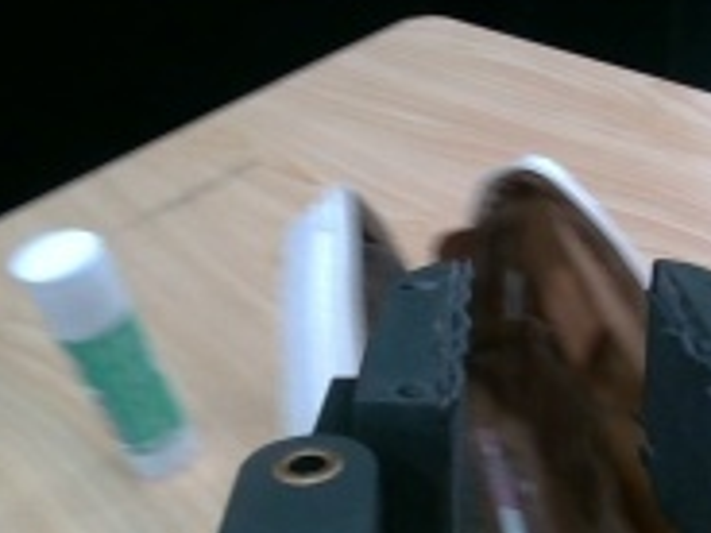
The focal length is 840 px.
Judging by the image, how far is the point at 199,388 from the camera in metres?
0.36

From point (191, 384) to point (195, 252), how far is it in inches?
3.73

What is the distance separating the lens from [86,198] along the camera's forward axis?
502 mm

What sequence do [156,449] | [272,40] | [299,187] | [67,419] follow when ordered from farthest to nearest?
[272,40] > [299,187] > [67,419] > [156,449]

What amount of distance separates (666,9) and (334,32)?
1.782ft

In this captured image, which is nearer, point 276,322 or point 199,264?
point 276,322

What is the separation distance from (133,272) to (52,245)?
0.15m

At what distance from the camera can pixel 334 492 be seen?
6.8 cm

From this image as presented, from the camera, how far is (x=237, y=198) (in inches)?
18.38

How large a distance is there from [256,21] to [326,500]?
120.7 cm

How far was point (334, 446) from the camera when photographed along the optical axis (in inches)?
2.88

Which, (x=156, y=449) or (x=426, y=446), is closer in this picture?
(x=426, y=446)

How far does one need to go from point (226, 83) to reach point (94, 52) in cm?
19.2

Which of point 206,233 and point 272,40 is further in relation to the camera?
point 272,40

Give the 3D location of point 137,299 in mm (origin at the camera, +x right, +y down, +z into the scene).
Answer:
(-100, 16, 414)

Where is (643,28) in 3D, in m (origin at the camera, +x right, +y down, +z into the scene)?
(0.489, -0.404, 1.373)

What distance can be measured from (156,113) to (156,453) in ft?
2.97

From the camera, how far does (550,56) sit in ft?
1.74

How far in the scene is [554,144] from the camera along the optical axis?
446 millimetres

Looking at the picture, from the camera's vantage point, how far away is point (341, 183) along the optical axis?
459 millimetres

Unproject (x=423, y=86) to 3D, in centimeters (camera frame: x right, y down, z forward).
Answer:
(4.4, -11.3, 53.2)

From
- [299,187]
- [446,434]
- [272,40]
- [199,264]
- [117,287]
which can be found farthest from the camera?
[272,40]

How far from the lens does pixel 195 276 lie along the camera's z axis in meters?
0.42
